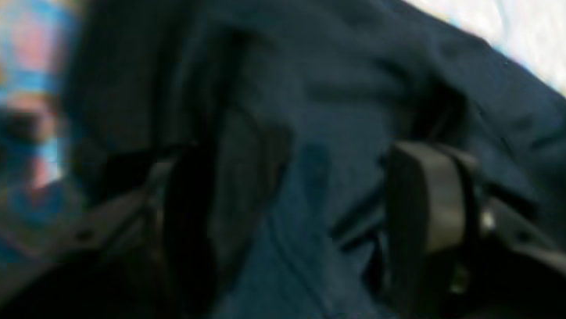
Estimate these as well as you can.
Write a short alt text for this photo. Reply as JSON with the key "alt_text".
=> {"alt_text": "Blurry close-up of crumpled dark fabric with dark gripper fingers at the bottom edge"}
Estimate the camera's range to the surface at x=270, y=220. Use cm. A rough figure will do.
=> ~17 centimetres
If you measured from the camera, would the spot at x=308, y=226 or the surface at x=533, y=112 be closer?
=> the spot at x=308, y=226
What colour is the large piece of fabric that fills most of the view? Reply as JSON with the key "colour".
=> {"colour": "dark blue"}
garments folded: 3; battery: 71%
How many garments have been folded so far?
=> 3 garments
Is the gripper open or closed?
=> Open
